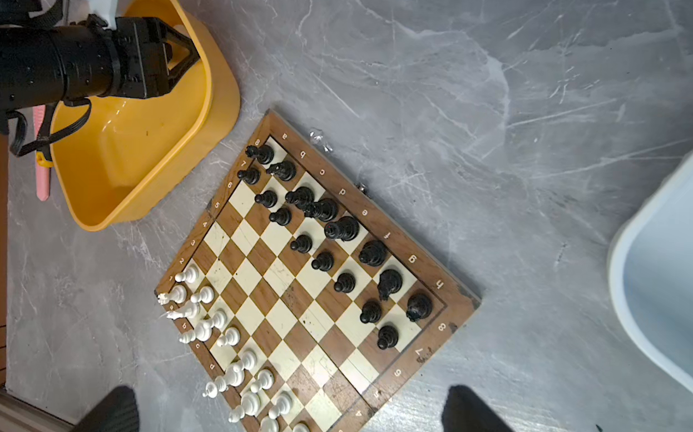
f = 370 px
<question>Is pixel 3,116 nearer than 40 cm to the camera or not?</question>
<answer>yes</answer>
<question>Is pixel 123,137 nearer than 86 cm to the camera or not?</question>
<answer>yes</answer>
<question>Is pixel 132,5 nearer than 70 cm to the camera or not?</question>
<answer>yes</answer>
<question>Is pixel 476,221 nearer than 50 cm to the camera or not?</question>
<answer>yes</answer>
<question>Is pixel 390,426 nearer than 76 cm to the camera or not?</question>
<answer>yes</answer>
